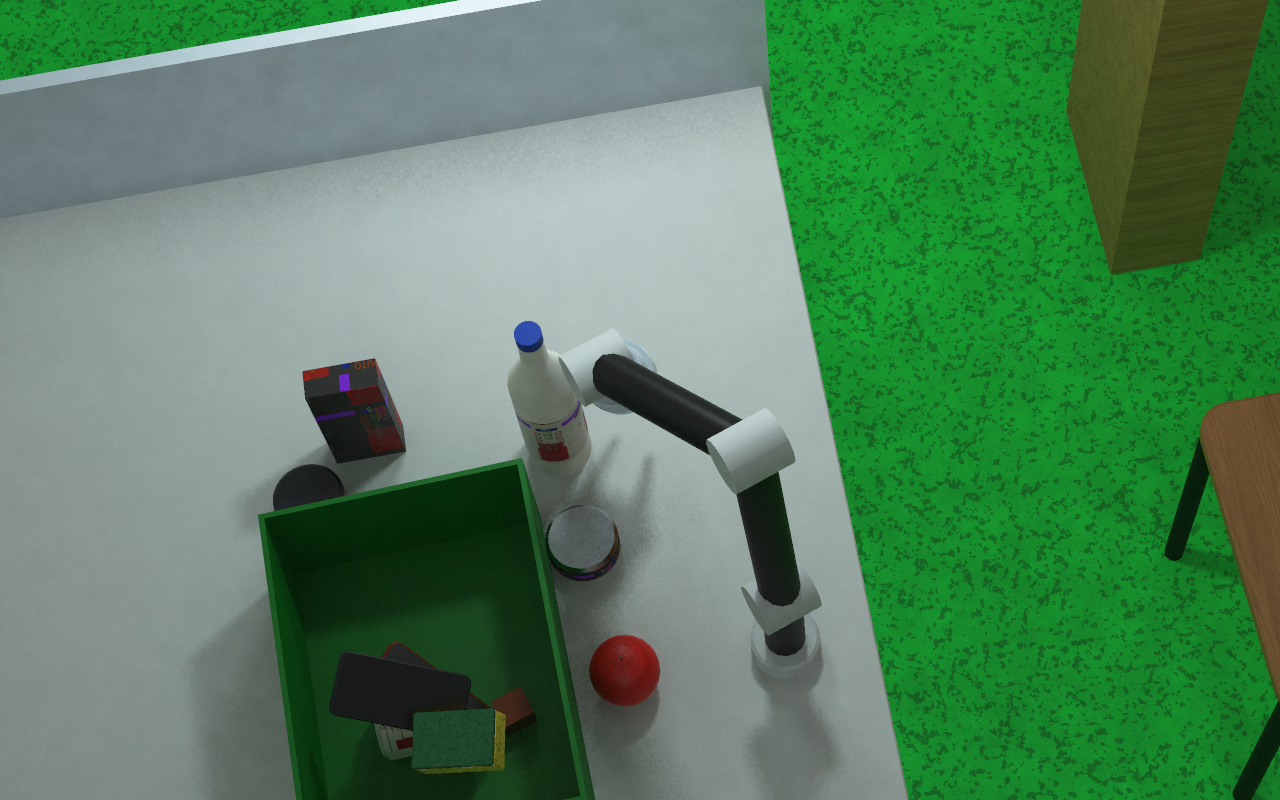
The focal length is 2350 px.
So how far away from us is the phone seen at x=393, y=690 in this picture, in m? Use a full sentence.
The phone seen at x=393, y=690 lies at roughly 2.54m from the camera.
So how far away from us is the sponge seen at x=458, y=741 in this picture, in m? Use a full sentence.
The sponge seen at x=458, y=741 lies at roughly 2.49m from the camera.
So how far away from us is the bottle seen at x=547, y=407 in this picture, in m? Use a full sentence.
The bottle seen at x=547, y=407 lies at roughly 2.62m from the camera.
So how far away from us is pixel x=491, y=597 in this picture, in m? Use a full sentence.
Pixel x=491, y=597 lies at roughly 2.73m from the camera.
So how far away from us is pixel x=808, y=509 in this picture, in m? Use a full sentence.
Pixel x=808, y=509 lies at roughly 2.74m from the camera.
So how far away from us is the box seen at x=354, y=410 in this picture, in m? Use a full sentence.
The box seen at x=354, y=410 lies at roughly 2.70m from the camera.
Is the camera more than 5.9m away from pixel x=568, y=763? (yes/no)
No.
